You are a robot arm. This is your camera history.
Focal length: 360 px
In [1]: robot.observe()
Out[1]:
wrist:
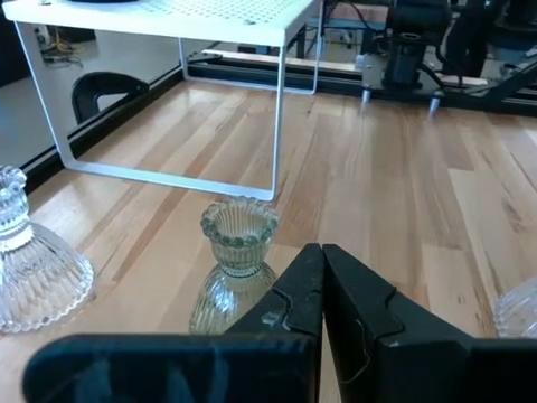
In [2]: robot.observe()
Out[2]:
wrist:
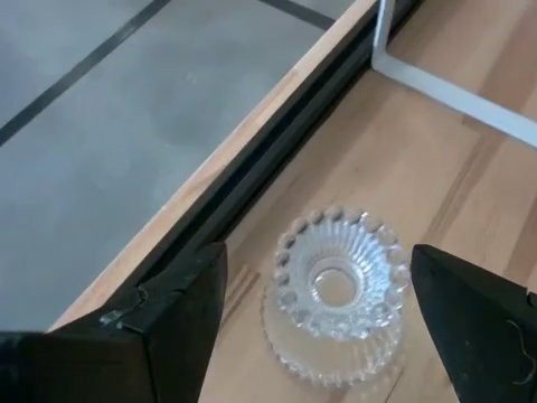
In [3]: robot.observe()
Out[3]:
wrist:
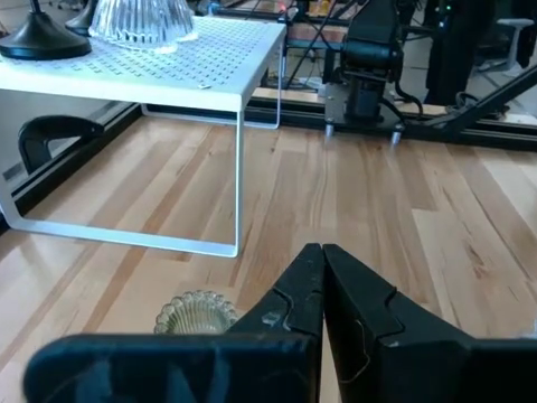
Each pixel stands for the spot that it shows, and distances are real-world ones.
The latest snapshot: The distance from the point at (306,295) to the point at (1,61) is 342 mm.
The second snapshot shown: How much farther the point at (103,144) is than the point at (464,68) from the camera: 1107 mm.
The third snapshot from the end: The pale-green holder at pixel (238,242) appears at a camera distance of 179 mm.
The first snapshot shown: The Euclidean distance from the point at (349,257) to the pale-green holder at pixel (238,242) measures 94 mm.
